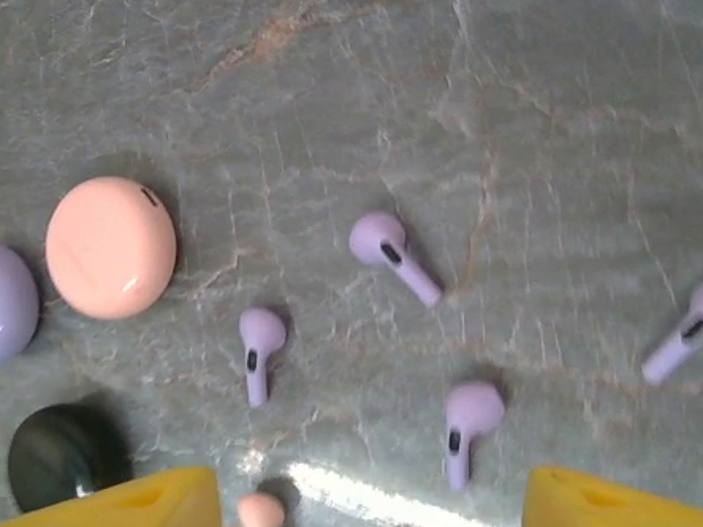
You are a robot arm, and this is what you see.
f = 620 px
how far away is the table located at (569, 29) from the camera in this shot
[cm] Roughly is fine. roughly 16 centimetres
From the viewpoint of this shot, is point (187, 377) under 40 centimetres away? yes
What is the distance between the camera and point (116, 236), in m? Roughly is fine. roughly 0.21 metres
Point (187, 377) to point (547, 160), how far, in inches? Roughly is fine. roughly 6 inches
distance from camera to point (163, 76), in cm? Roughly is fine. roughly 22 centimetres
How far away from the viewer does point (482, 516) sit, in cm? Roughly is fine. roughly 18 centimetres
